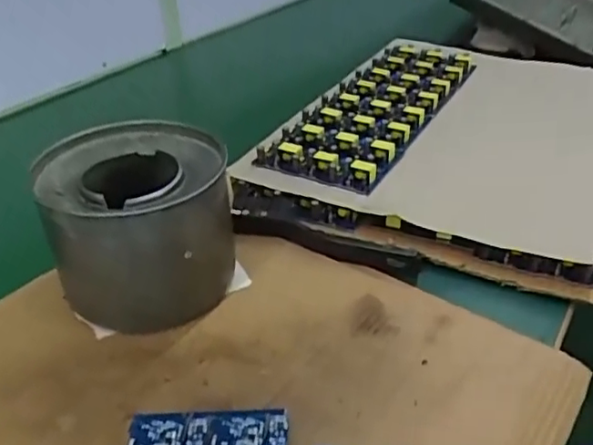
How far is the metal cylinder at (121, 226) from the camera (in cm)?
46.8
